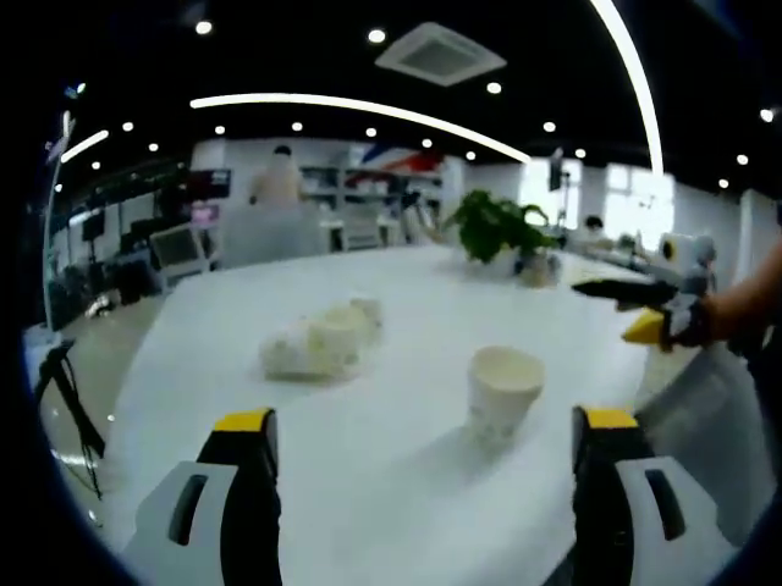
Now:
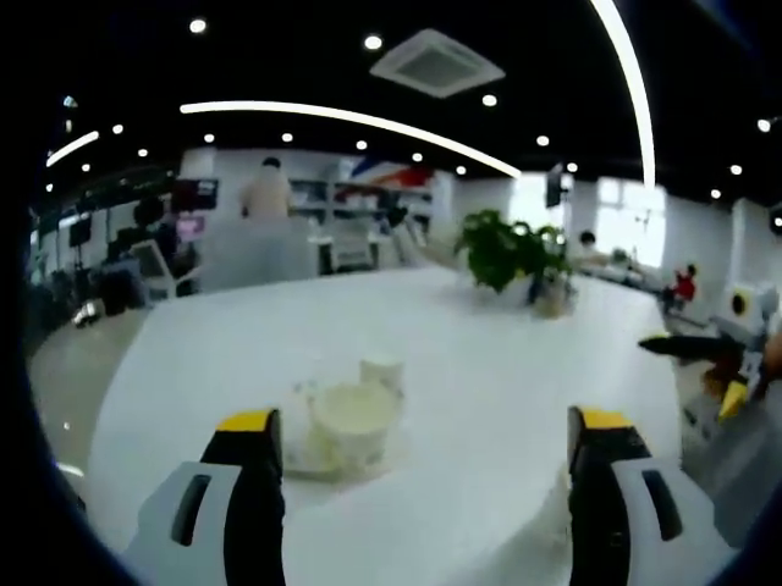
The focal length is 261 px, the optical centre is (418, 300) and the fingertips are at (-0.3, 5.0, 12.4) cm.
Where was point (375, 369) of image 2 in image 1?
[366, 314]
